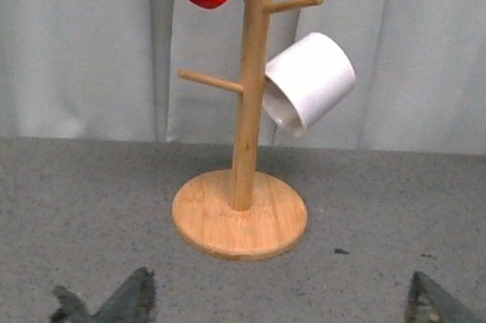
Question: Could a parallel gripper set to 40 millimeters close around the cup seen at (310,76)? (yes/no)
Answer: no

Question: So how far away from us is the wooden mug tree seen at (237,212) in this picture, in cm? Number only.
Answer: 56.3

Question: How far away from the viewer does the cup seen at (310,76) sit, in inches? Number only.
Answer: 19.5

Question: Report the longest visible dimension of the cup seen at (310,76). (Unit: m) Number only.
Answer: 0.091

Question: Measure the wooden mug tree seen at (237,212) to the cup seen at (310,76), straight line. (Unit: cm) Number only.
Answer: 14.7

